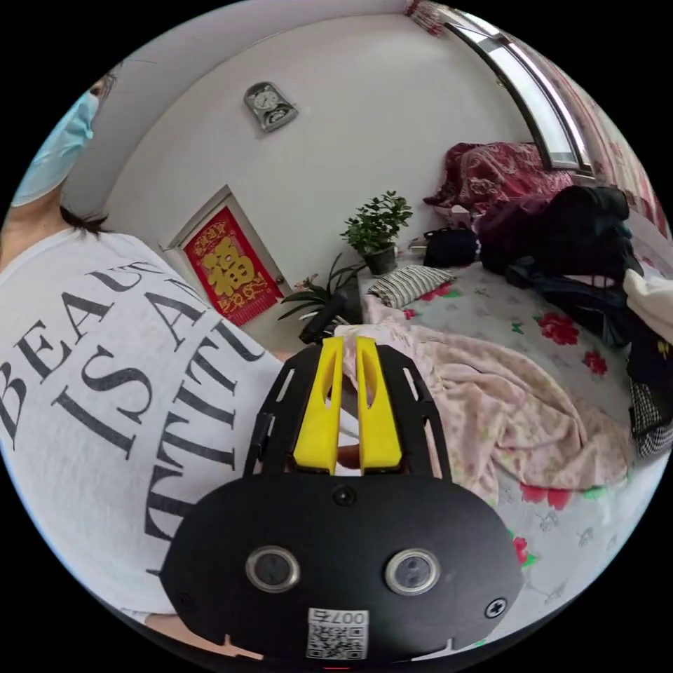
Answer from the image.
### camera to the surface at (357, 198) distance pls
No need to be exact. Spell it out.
one hundred twenty-one centimetres

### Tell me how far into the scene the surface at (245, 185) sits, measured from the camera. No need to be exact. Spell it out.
one hundred seventeen centimetres

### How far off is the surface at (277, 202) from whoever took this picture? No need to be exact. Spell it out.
one hundred twenty-six centimetres

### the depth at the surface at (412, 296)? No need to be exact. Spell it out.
eighty centimetres

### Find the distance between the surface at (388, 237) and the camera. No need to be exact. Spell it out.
one hundred two centimetres

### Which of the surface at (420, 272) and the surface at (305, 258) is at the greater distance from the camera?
the surface at (305, 258)

